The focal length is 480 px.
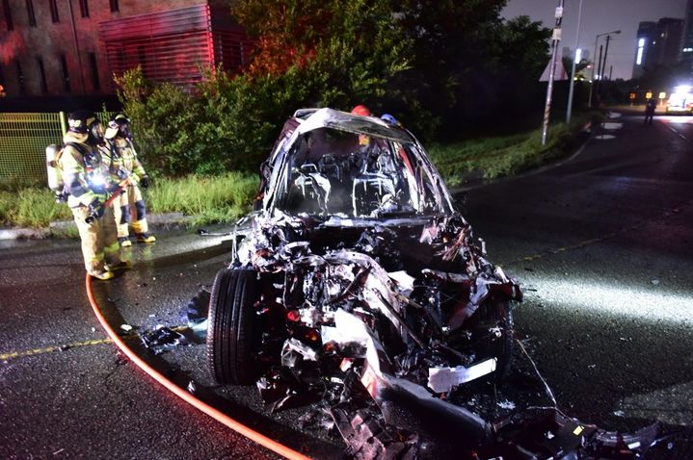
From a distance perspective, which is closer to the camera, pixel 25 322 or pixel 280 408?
pixel 280 408

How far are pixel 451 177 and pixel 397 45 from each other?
4125 millimetres

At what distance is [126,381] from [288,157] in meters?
2.19

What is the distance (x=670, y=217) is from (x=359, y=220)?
6.82 m

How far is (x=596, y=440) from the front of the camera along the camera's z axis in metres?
2.54

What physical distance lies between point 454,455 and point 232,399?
5.02 feet

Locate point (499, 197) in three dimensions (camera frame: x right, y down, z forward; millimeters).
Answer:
(3094, -652, 9695)

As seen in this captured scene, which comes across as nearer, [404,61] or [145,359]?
[145,359]

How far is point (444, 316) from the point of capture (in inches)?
121

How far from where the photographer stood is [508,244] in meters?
6.66

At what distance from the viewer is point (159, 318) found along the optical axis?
4422 millimetres

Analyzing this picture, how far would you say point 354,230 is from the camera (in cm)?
384

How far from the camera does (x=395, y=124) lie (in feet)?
14.4

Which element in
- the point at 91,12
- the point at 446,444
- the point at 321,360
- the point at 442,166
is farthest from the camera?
the point at 91,12

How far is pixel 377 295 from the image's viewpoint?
9.45 ft

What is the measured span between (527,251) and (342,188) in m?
2.78

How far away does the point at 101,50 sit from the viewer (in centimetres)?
2095

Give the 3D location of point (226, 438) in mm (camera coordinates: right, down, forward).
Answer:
(-717, 1243, 2859)

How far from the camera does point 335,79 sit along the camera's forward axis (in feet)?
39.4

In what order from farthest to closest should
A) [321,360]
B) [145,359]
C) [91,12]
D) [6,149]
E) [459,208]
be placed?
[91,12] → [6,149] → [459,208] → [145,359] → [321,360]

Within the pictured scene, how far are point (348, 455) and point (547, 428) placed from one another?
110 centimetres

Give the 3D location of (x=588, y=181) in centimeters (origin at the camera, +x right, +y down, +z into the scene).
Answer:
(568, -114, 1127)

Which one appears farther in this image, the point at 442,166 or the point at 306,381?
the point at 442,166
